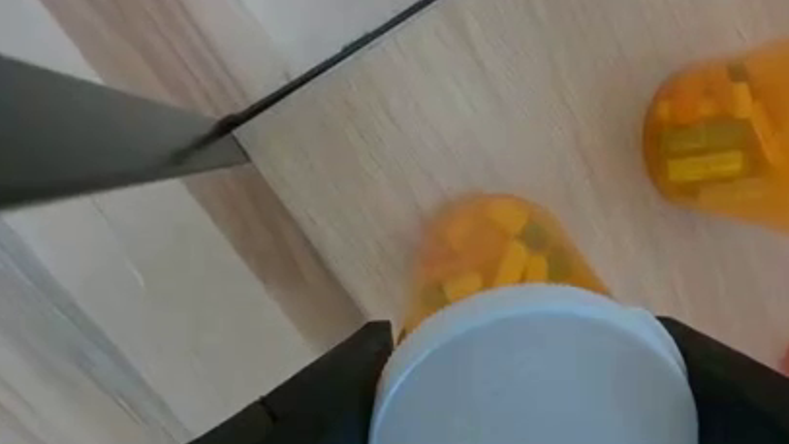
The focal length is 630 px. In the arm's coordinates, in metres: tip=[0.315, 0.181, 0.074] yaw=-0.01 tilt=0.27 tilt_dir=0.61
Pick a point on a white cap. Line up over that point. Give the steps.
White cap: at (534, 433)
Going straight down, the gripper lands at: (515, 348)
Gap right in the image ≈ -0.008 m (as if seen from straight overhead; perspective puts the point's pixel right of the landing spot)
Gap up in the image ≈ 0.002 m
Image right, in the arm's axes = (cos(yaw), sin(yaw)) = (cos(-0.01), sin(-0.01)) = (1.000, -0.010)
Image up, in the arm's axes = (-sin(yaw), cos(yaw)) = (0.010, 1.000)
Move = gap right × image right + gap up × image up = -0.008 × (1.000, -0.010) + 0.002 × (0.010, 1.000) = (-0.008, 0.002) m
Goal = tip + move = (0.315, 0.181) + (-0.008, 0.002) = (0.307, 0.183) m
Distance to move = √((-0.008)² + 0.002²) = 0.008 m
Lined up before moving (within 0.02 m)? 0.008 < 0.02, so yes
